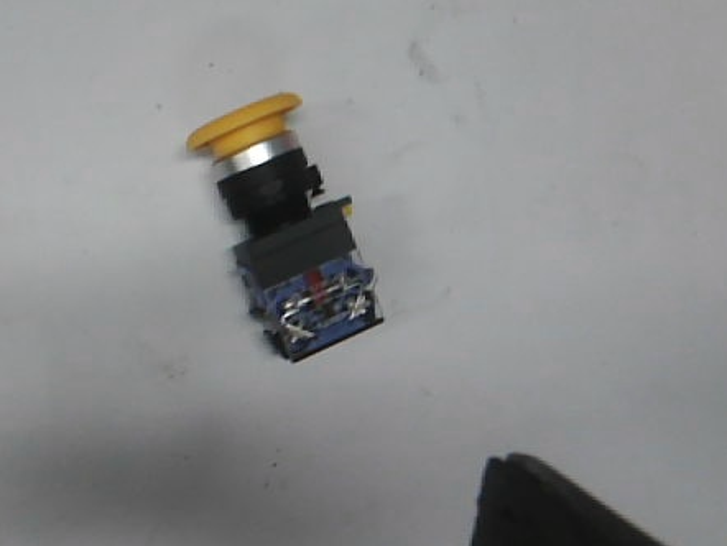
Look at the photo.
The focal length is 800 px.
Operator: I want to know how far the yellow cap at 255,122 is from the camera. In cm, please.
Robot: Somewhere near 24 centimetres.
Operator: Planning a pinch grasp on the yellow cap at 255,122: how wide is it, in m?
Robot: Around 0.01 metres across.
